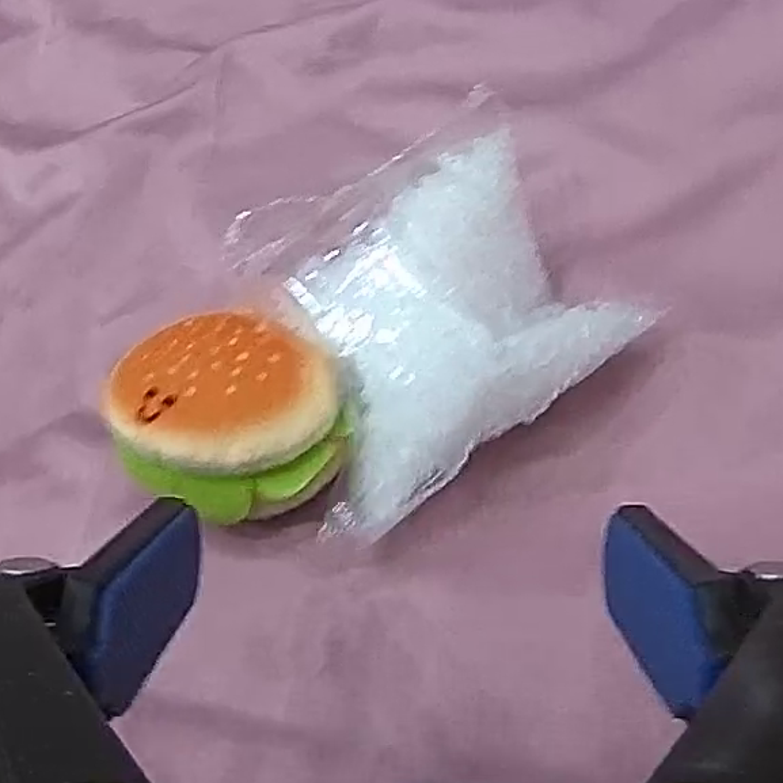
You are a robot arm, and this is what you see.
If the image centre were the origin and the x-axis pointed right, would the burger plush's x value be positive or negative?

negative

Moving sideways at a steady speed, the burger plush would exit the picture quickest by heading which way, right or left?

left

